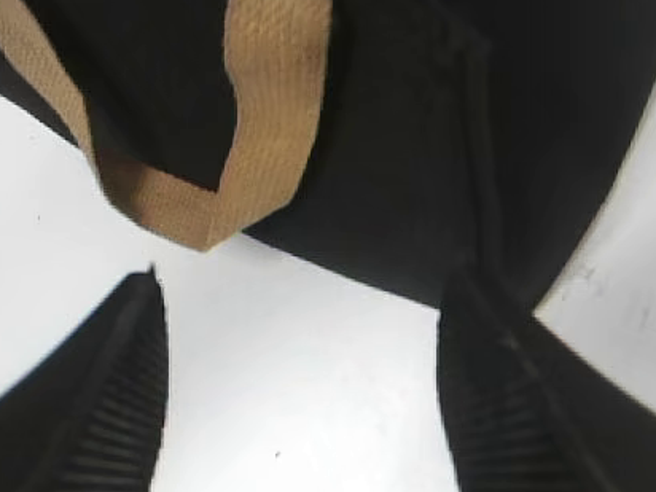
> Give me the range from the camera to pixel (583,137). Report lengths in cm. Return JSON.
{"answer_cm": 26}
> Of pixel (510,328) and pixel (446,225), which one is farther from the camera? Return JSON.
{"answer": "pixel (446,225)"}
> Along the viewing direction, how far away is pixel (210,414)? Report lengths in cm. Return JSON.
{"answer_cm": 34}
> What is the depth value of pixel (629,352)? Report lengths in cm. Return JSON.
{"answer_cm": 30}
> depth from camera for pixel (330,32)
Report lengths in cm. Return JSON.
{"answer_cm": 18}
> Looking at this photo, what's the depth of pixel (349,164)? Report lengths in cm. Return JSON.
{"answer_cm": 23}
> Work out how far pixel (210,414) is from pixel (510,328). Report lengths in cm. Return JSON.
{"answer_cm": 26}
